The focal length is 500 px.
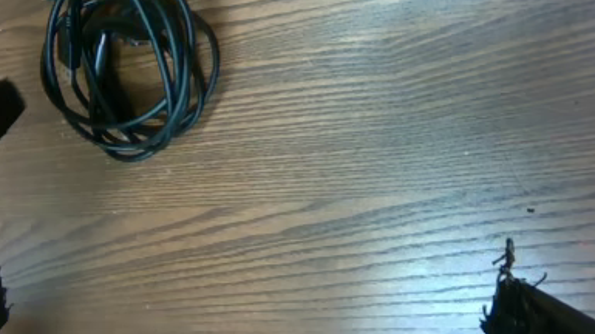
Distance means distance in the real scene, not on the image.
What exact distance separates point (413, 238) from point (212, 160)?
13.7cm

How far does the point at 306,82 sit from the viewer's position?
0.968ft

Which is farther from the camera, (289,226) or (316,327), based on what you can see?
(316,327)

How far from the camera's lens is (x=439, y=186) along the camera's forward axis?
0.957 feet

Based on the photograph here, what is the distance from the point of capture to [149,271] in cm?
39.4

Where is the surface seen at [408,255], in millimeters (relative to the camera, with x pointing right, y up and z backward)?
(66, -52, -314)

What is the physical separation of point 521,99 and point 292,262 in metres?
0.173

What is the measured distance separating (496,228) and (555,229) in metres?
0.028

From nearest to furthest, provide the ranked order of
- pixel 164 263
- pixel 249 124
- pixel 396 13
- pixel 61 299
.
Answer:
1. pixel 396 13
2. pixel 249 124
3. pixel 164 263
4. pixel 61 299

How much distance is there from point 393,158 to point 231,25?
0.409 feet

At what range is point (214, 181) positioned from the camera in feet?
1.125

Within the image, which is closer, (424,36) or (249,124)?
(424,36)

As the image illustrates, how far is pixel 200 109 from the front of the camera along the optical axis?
0.318 meters

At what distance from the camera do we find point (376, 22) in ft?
0.885

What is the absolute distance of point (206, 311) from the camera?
388mm

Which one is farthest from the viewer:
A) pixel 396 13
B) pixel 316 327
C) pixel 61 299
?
pixel 61 299

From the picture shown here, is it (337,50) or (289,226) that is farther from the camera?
(289,226)

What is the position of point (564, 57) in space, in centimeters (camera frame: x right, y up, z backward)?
(12.7, 5.3, -24.8)

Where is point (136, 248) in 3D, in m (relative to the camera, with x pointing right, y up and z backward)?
(-0.126, -0.064, -0.390)

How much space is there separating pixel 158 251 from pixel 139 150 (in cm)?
10.8

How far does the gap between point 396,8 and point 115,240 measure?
0.910 feet

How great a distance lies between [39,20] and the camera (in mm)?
346

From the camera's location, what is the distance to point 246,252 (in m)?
0.355
